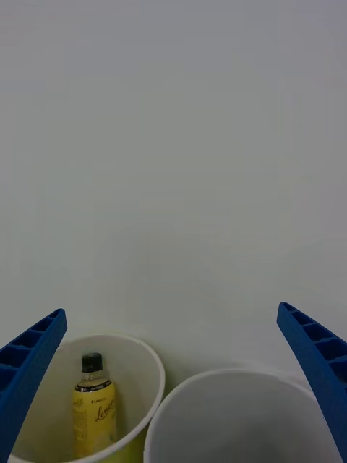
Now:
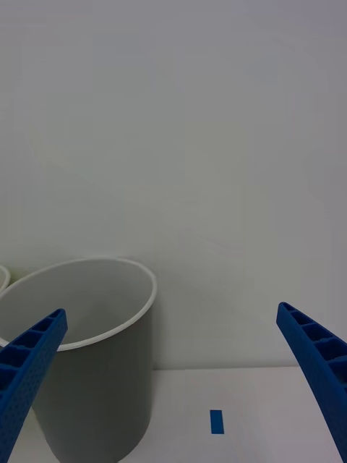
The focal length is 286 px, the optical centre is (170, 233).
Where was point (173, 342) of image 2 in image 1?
out of view
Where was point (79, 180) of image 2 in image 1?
[259, 277]
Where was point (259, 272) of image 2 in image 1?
out of view
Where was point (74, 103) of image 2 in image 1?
[272, 188]
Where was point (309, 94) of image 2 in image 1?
out of view
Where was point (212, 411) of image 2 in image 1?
out of view
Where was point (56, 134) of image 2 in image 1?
[241, 221]
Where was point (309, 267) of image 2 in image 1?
out of view
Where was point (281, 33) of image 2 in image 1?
out of view
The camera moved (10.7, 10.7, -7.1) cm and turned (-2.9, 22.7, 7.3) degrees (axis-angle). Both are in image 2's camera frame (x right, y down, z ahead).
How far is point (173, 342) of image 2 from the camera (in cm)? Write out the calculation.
In image 1: out of view, so can't triangulate
Depth ≈ 52.8 cm
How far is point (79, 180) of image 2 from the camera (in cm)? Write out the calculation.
In image 1: (259, 277)
Lens distortion: small
Without the rotation = (259, 277) rotated by (2.9, -22.7, -7.3) degrees = (147, 257)
Disparity in y = 257 - 180 = 77 px
Pixels from centre = 257 - 233 = 24 px
Depth = (focal length · move down - pixels from centre · move ahead) / disparity = (286 · 10.7 - 24 · (-7.1)) / 77 = (3060.2 - (-170.4)) / 77 = 3230.6 / 77 = 42.0 cm
